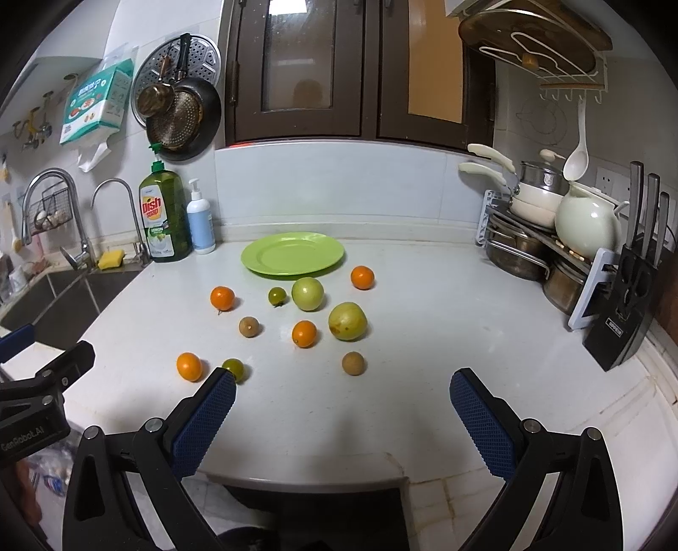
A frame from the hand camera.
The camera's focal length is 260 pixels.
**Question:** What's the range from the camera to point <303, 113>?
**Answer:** Roughly 56.1 centimetres

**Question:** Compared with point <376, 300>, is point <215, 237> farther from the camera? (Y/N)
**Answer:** Y

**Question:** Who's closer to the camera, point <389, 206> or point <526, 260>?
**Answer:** Point <526, 260>

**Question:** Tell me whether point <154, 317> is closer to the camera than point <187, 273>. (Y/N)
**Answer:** Y

